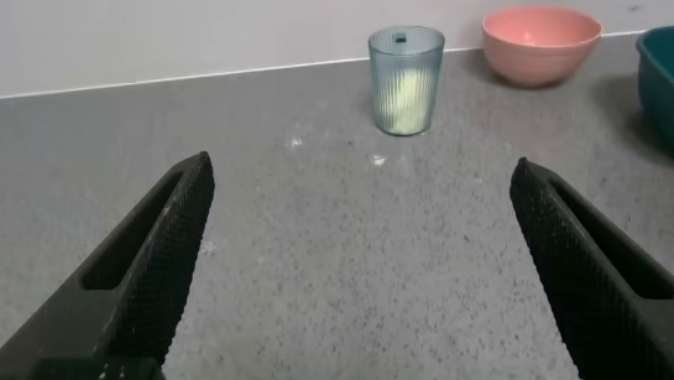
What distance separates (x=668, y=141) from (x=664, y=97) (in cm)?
5.4

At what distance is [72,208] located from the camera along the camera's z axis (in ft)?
1.440

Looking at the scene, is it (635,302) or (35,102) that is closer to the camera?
(635,302)

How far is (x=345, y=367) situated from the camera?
0.939ft

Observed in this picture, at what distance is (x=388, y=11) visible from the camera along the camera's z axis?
62.1cm

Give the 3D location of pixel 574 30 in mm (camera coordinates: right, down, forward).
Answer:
(324, -218, 546)

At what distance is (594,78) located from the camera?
0.558 m

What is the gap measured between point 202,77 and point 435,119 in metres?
0.400

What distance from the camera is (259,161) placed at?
18.81 inches

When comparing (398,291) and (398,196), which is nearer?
(398,291)

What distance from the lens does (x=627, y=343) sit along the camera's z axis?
7.3 cm

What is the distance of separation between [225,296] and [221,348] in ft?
0.153

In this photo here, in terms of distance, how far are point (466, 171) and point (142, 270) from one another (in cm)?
40.0

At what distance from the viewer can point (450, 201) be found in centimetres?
40.3

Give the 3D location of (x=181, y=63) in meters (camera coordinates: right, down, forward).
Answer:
(-0.262, -0.212, 0.660)

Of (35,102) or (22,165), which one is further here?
(35,102)

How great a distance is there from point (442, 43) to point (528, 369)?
321mm

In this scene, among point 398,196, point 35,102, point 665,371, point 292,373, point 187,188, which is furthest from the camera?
point 35,102

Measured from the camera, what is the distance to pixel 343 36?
2.109ft

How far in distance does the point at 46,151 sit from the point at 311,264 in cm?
43.3

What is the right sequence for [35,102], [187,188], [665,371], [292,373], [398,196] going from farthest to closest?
[35,102], [398,196], [292,373], [187,188], [665,371]

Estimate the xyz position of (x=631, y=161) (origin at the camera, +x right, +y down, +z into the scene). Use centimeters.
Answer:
(30.9, -3.0, 42.4)

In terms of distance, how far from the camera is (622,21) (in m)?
0.645
